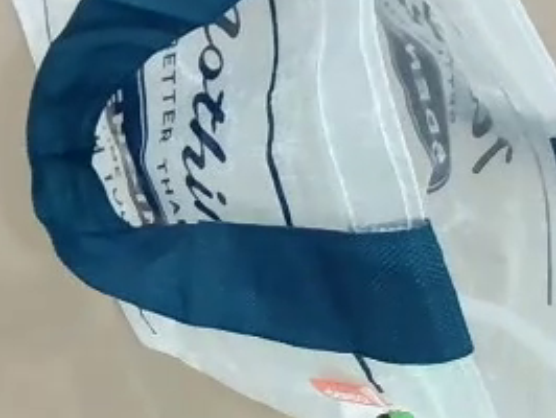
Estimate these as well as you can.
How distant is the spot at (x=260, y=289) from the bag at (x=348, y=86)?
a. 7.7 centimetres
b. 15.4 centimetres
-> a
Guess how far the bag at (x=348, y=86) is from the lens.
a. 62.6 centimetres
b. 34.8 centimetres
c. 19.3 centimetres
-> c
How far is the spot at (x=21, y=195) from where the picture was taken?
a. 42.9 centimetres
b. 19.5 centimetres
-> a
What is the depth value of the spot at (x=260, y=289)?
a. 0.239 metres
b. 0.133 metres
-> a
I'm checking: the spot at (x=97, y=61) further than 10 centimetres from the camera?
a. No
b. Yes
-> b
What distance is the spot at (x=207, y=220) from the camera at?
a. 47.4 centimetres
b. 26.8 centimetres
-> b
